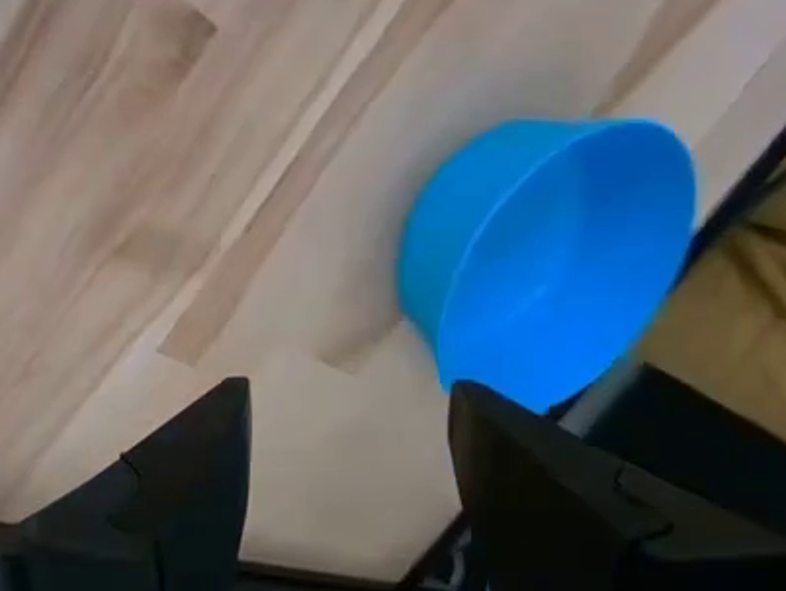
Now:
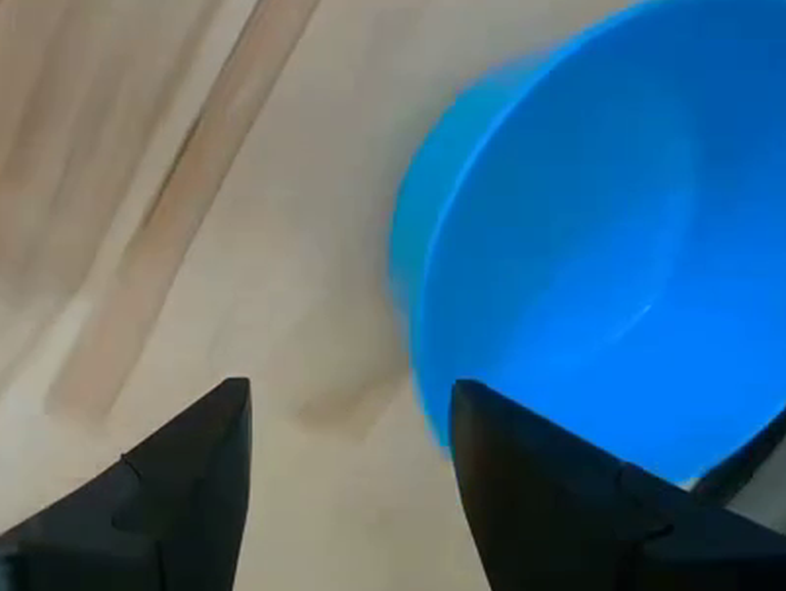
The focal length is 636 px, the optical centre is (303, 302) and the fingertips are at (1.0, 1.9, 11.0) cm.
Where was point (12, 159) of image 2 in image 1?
[170, 183]
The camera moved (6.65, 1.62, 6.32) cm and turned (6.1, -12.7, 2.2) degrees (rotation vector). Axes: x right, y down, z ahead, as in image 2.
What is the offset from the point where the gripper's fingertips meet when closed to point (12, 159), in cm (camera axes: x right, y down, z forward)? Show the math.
In image 1: (170, 183)
Lens distortion: small
With the camera's turn undone = (170, 183) rotated by (-6.1, 12.7, -2.2) degrees = (311, 256)
Shift in x = 311 − 12 = 299 px
Pixels from centre = 311 − 303 = 8 px
Depth = (focal length × move right − pixels from centre × move ahead) ÷ shift = (636 × 6.65 − 8 × 6.32) ÷ 299 = (4229.4 − 50.56) ÷ 299 = 4178.84 ÷ 299 = 14.0 cm
Right of the camera = (x − centre x) × depth ÷ focal length = (12 − 303) × 14.0 ÷ 636 = -6.4 cm
Down from the camera = (y − centre y) × depth ÷ focal length = (159 − 302) × 14.0 ÷ 636 = -3.1 cm
Offset = (right, down, depth) − fingertips = (-6.4, -3.1, 14.0) − (1.0, 1.9, 11.0) = (-7.4, -5.0, 3.0) cm
If I closed now, would that point be between the fingertips? no
